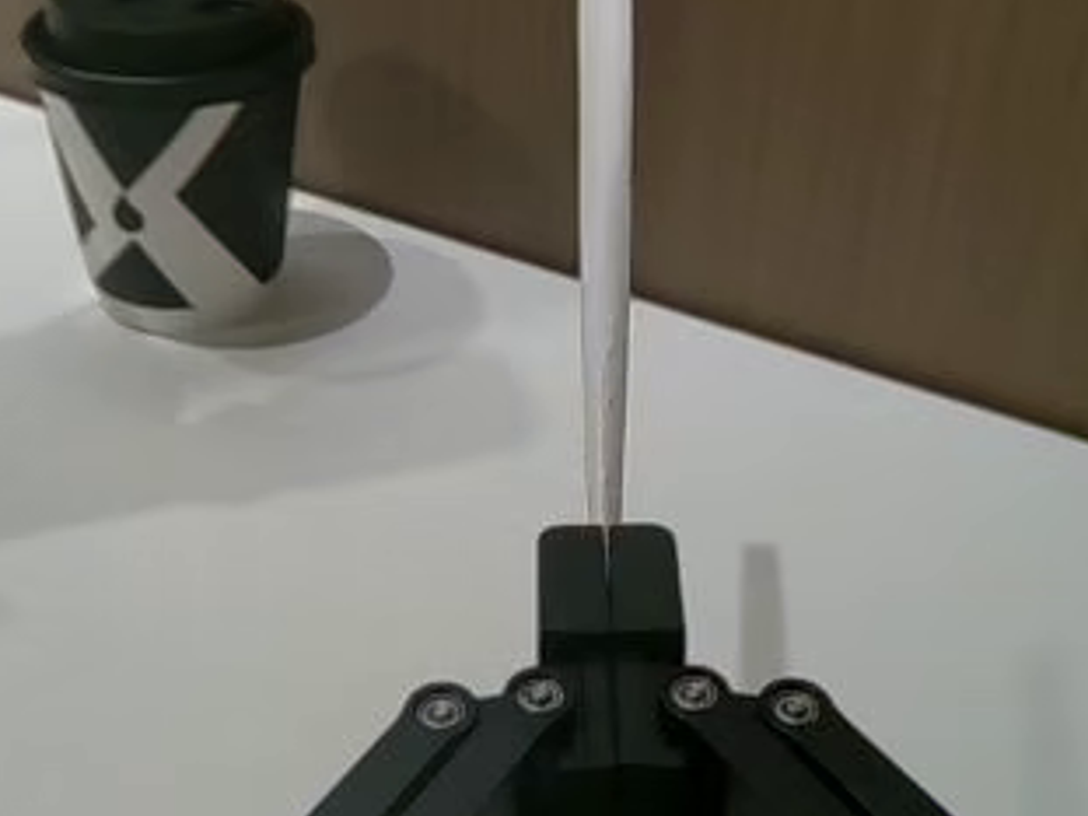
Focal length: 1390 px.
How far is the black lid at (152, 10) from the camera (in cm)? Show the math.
Physical span ≈ 7.4 cm
Opposite edges: (47, 10), (299, 10)
Apparent span = 299 - 47 = 252 px
Distance = focal length · physical span / apparent span = 1390 · 7.4 / 252 = 40.8 cm
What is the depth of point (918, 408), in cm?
44.0
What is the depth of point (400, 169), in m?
0.520
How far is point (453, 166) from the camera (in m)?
0.507
